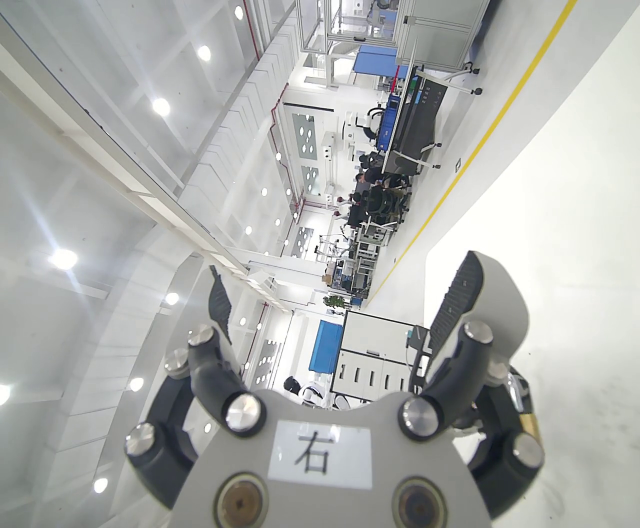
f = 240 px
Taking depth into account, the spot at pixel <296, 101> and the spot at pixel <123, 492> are 8.16 m apart.
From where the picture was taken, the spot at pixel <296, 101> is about 5.87 m away.
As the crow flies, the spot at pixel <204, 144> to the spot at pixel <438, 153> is 3.64 m.
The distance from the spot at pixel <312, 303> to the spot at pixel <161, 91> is 5.11 m.
